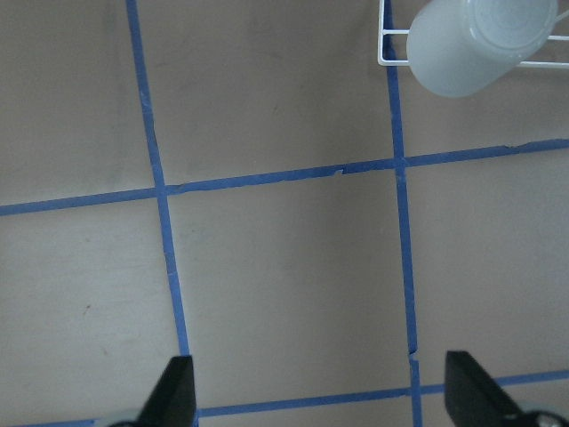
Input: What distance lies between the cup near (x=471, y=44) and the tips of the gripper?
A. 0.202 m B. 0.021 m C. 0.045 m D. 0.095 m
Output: A. 0.202 m
